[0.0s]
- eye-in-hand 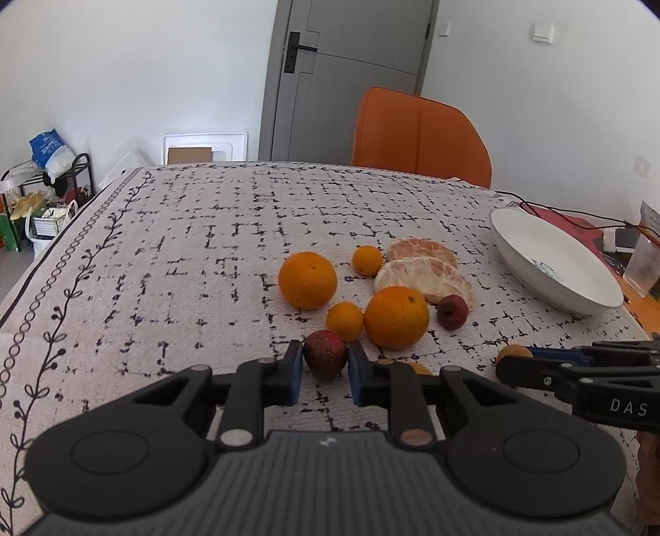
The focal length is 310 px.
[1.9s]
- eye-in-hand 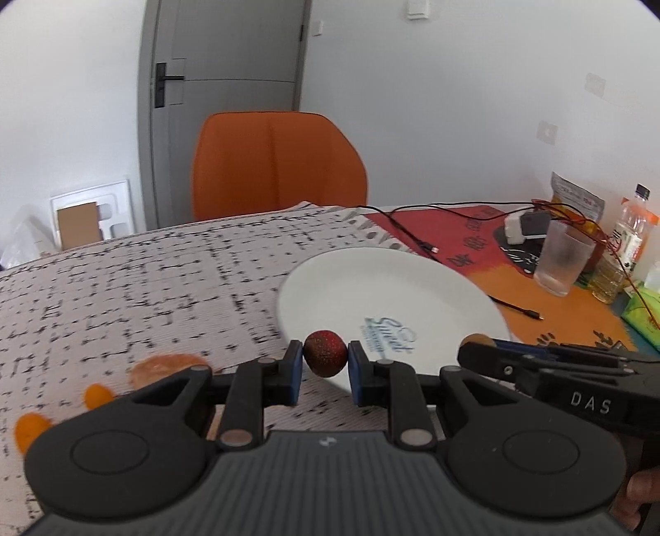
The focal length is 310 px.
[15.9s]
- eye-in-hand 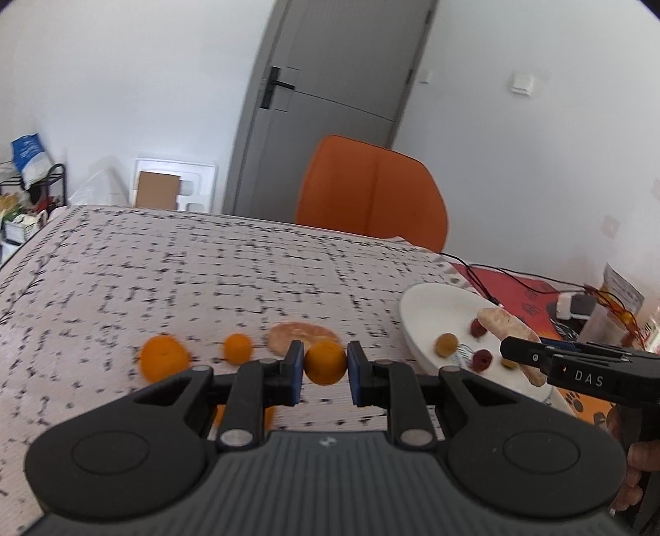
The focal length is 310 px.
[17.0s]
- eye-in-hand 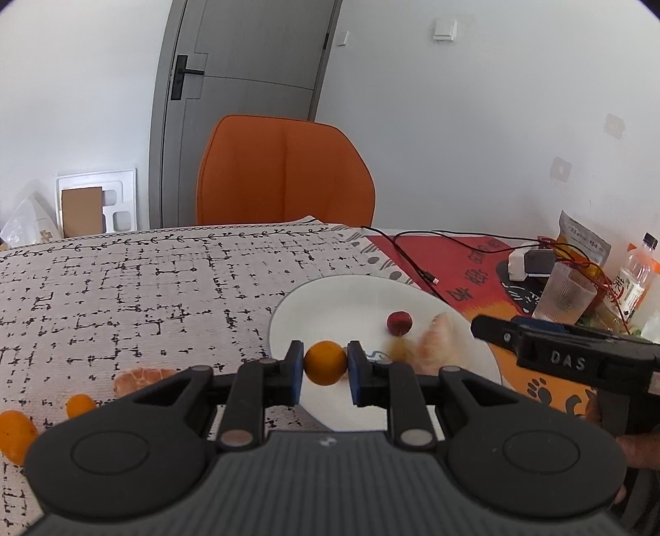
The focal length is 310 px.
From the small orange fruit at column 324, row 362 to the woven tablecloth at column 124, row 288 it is 25.6 centimetres.
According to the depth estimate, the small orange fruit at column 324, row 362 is 13.2 centimetres from the camera.
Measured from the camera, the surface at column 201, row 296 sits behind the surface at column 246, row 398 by 21.7 centimetres.
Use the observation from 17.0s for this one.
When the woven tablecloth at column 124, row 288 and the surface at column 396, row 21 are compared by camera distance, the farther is the surface at column 396, row 21.
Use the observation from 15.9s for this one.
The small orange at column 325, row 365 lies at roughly 13.3 centimetres from the camera.
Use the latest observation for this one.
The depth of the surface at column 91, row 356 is 19.2 centimetres.
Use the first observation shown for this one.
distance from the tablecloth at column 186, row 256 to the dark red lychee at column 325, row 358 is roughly 14.7 centimetres
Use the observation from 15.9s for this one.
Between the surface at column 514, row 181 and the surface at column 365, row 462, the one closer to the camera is the surface at column 365, row 462.
